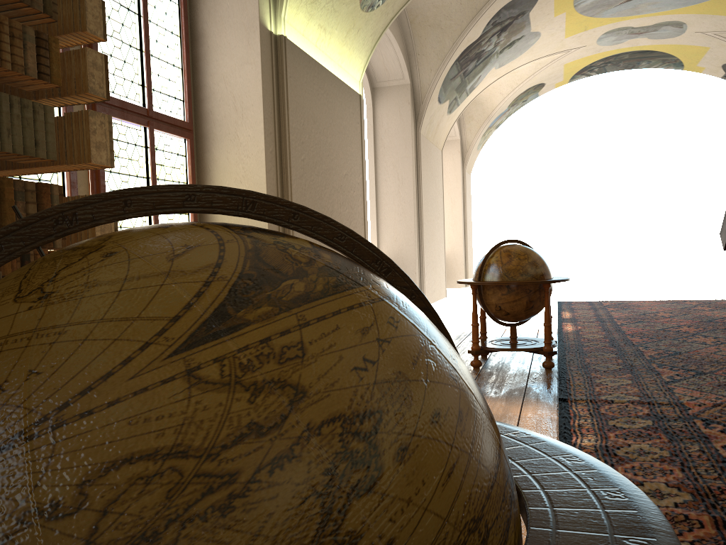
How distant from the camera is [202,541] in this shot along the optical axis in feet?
1.69

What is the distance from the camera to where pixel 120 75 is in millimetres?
6173

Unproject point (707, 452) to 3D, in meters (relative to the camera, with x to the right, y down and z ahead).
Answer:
(2.14, 1.04, 3.90)

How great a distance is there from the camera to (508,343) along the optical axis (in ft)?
23.8

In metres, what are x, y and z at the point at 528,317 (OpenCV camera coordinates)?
(1.88, 0.37, 7.14)

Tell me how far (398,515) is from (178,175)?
275 inches

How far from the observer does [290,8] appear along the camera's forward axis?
25.1 feet

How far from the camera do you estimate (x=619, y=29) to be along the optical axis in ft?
58.9

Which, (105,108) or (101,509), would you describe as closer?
(101,509)

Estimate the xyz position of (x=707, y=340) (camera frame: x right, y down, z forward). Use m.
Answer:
(4.59, 0.73, 8.37)

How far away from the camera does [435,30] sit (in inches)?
545

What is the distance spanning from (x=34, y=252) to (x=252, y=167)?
130 inches

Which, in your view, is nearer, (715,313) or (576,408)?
(576,408)

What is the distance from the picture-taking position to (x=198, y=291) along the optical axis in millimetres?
656

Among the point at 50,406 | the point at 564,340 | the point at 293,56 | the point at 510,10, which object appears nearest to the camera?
the point at 50,406

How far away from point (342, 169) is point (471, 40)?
22.1ft

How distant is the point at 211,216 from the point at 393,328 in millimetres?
7019

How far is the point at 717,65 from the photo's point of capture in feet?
66.8

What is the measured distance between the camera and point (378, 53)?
1388cm

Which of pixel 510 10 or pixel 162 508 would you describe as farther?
pixel 510 10

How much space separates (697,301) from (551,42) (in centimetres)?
843

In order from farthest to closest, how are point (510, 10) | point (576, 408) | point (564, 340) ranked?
point (510, 10), point (564, 340), point (576, 408)

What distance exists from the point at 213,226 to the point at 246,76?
689 cm
